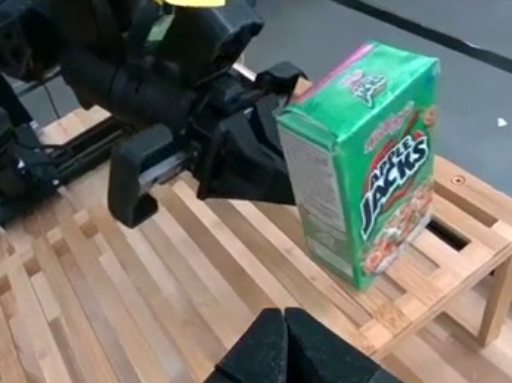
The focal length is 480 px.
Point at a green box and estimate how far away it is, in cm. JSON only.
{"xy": [366, 155], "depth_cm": 22.7}
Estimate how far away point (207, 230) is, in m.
0.365
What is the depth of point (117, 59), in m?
0.316
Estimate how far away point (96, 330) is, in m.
0.334
